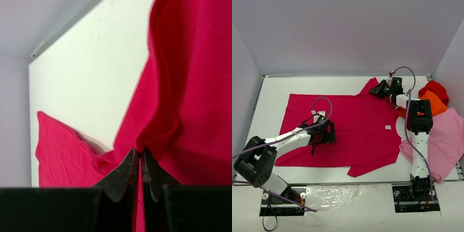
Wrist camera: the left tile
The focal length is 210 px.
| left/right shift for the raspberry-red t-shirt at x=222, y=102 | 5 cm to the right |
